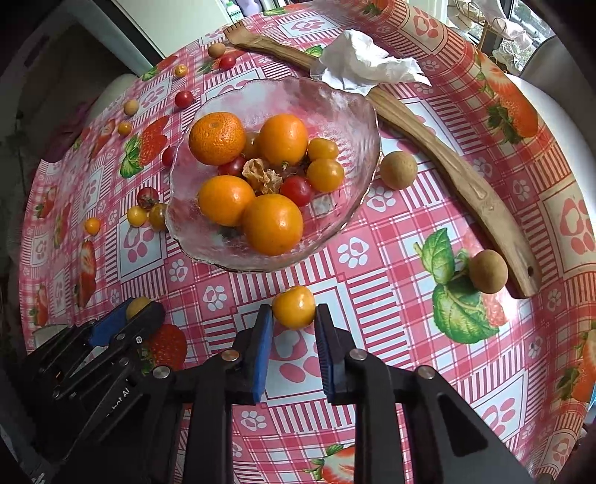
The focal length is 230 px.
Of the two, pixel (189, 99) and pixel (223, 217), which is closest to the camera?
Pixel (223, 217), by the look of it.
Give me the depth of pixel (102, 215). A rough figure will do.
209 mm from the camera.
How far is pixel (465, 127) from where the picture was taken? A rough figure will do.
Its depth is about 130 mm.
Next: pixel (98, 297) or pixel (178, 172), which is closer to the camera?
Pixel (178, 172), I think.
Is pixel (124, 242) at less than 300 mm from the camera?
yes
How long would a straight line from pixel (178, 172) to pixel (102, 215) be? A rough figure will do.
It comes to 178 mm.
